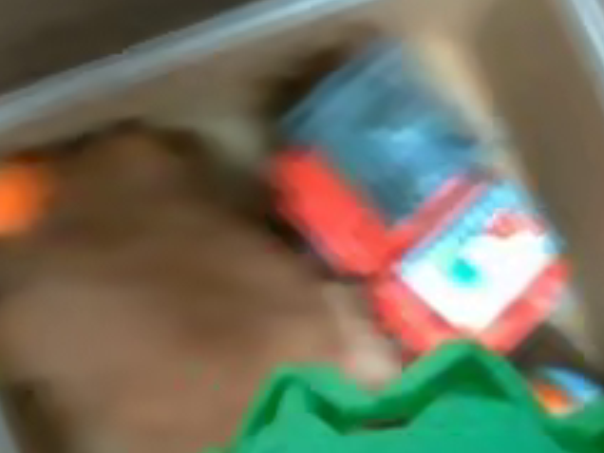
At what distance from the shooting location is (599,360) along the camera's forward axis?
1.044ft

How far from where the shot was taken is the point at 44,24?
33.2cm

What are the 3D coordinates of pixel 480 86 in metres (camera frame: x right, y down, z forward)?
(0.061, -0.047, 0.308)

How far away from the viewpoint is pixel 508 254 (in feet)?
0.843

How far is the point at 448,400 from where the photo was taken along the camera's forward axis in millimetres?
77

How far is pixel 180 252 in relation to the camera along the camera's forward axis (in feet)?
0.776

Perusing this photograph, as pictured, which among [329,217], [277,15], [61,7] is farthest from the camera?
[61,7]

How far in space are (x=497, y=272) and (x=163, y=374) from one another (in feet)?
0.313

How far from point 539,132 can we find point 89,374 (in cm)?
15.2

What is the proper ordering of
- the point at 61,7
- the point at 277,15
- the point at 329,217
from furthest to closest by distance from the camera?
1. the point at 61,7
2. the point at 329,217
3. the point at 277,15

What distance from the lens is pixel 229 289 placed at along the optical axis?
238mm

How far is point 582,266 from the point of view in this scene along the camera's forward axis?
0.981 feet

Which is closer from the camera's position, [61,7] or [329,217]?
[329,217]

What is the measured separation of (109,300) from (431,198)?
0.090 m

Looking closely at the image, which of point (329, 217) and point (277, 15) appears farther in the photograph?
point (329, 217)

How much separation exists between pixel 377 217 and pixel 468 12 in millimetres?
70

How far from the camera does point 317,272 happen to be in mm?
263

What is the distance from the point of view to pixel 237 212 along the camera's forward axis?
10.11 inches

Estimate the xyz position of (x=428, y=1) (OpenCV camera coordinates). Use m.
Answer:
(0.036, -0.063, 0.257)

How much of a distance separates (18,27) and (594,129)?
0.200 m

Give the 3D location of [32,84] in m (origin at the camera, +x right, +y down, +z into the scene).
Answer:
(-0.091, -0.049, 0.329)

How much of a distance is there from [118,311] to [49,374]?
0.024 metres
